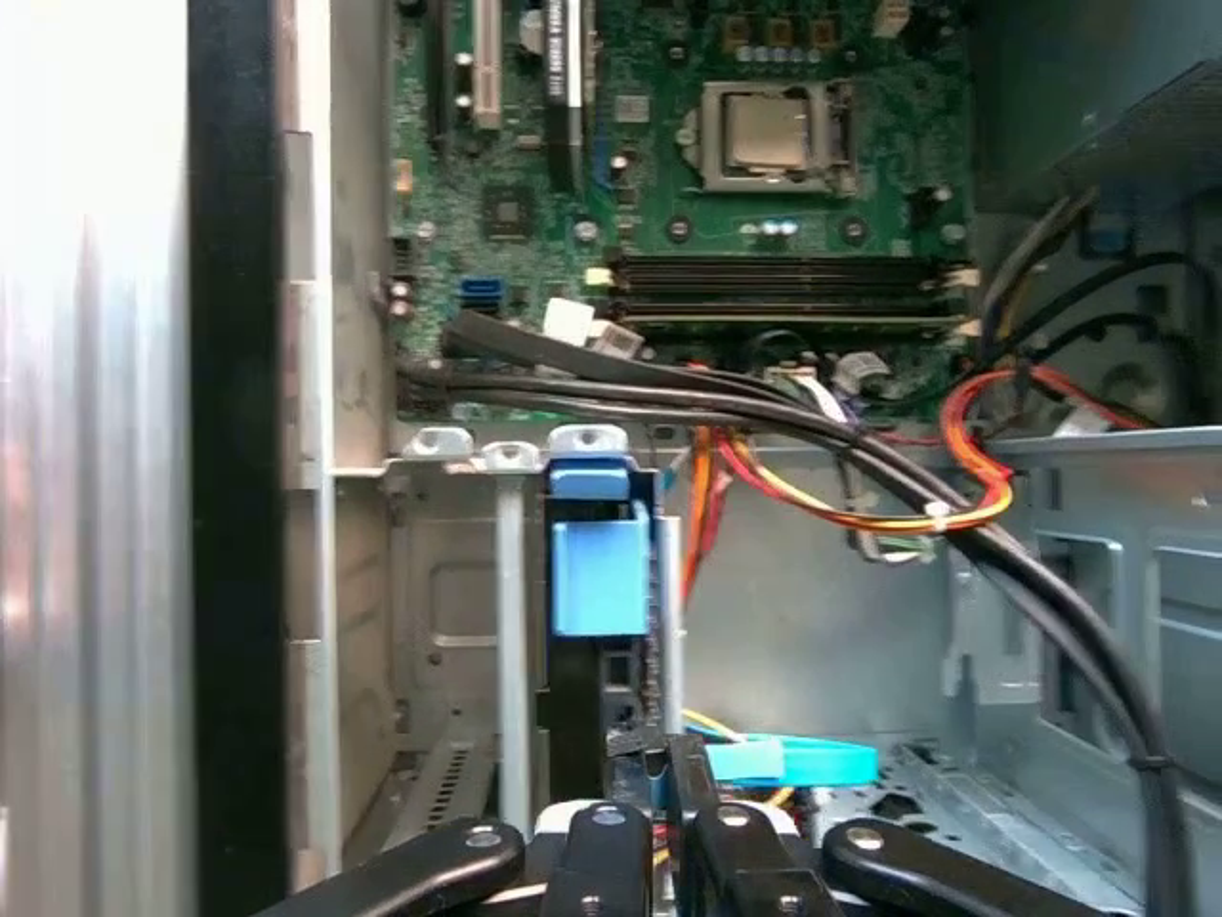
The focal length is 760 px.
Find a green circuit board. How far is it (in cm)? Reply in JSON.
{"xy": [655, 56], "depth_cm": 31.6}
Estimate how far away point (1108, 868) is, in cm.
24.1
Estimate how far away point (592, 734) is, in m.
0.18
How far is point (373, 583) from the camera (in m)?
0.29
